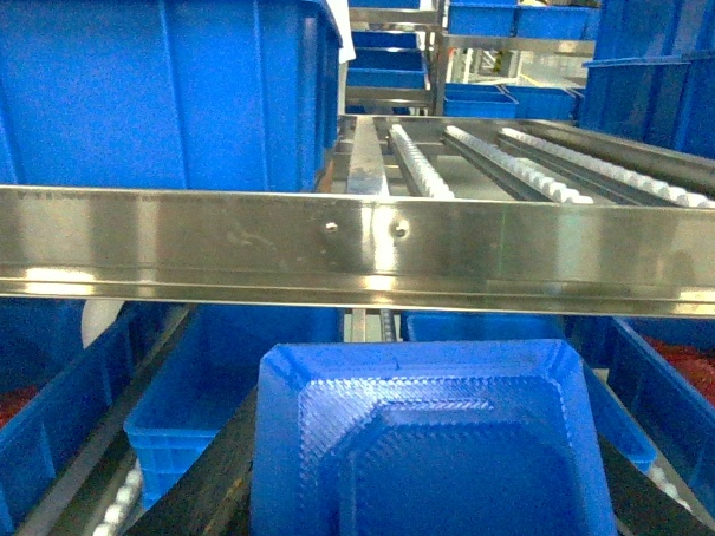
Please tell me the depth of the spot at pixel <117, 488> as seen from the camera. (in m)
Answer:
0.818
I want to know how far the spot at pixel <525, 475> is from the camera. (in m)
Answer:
0.060
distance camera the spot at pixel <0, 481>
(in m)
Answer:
0.669
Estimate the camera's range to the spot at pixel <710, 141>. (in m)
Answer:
0.740
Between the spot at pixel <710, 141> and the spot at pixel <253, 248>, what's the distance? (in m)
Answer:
0.755
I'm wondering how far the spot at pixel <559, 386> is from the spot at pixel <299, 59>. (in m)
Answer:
0.351
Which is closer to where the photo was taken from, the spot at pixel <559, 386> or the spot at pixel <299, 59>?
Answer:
spot at pixel <559, 386>
